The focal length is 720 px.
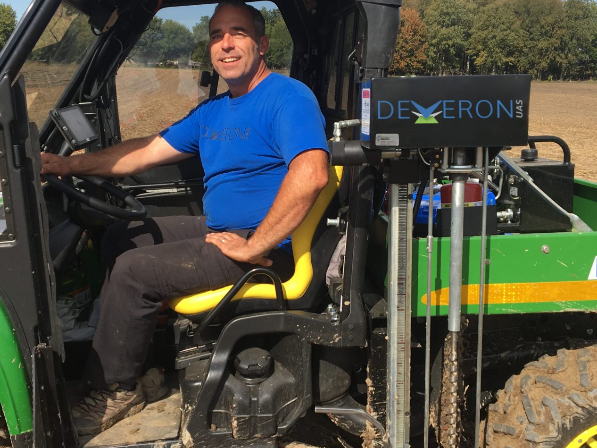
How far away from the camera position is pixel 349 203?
2.53 m

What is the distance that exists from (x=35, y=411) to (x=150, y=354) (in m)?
0.73

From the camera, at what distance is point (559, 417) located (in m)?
2.54

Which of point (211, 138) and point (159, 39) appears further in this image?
point (159, 39)

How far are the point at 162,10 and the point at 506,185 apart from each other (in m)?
2.02

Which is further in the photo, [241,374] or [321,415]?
[321,415]

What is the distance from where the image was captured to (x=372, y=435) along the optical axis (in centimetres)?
265

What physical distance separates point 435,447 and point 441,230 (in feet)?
3.06

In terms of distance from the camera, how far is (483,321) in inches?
107

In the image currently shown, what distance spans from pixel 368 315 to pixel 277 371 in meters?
0.41

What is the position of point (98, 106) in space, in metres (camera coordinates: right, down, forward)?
(-0.99, -0.58, 3.52)

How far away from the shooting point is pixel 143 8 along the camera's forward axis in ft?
11.3

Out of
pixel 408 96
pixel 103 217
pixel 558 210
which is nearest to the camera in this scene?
pixel 408 96

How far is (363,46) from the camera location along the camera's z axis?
232 cm

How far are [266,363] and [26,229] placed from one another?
97cm

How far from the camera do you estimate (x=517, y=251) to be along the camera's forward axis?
2526 mm

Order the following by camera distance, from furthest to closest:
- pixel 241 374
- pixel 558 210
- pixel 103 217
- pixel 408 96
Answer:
pixel 558 210 → pixel 103 217 → pixel 241 374 → pixel 408 96

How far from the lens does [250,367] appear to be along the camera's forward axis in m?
2.61

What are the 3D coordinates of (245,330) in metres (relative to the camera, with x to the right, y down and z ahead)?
(-0.19, 0.38, 2.58)

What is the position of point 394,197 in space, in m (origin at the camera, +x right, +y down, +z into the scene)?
(0.31, -0.08, 2.31)

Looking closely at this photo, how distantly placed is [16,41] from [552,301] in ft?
6.64

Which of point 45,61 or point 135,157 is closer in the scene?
point 45,61

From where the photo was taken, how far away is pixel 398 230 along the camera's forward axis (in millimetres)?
2338
